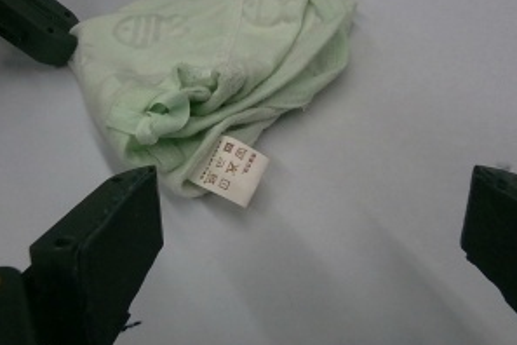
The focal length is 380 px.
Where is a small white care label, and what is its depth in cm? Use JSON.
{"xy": [228, 175], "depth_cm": 14.6}
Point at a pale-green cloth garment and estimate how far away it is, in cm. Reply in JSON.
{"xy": [214, 56], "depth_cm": 16.7}
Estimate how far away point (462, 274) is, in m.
0.120
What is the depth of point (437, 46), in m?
0.185
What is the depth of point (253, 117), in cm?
16.2
